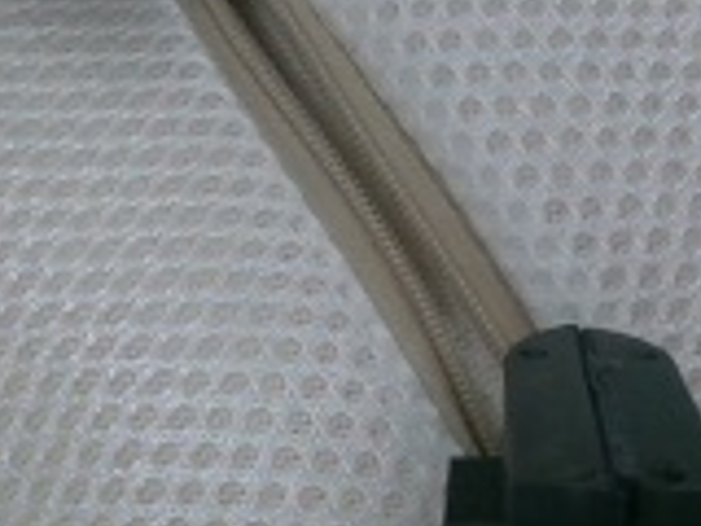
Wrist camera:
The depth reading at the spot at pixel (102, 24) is 0.15 metres.
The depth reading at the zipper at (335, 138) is 0.13 metres.
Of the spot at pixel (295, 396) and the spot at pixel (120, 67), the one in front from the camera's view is the spot at pixel (295, 396).
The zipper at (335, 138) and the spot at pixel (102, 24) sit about 0.04 metres from each other.
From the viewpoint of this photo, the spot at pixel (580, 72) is 0.13 metres away.
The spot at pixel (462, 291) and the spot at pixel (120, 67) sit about 0.06 metres from each other.
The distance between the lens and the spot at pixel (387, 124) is 0.13 metres.
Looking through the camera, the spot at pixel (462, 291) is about 0.12 metres away.
